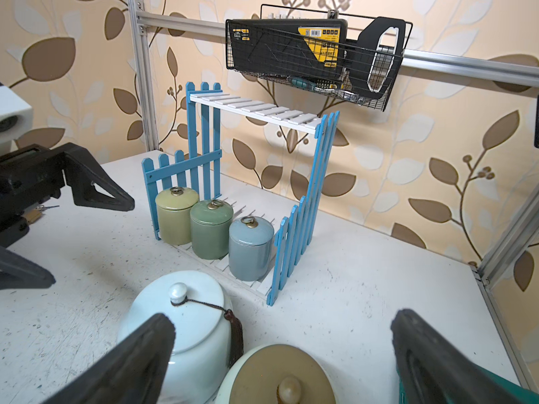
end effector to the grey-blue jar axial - 26.3 centimetres
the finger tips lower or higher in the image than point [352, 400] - higher
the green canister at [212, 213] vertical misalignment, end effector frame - down: 12.6 centimetres
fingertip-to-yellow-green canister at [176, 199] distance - 40.2 centimetres
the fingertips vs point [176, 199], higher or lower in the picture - lower
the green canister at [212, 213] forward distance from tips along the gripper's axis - 30.1 centimetres
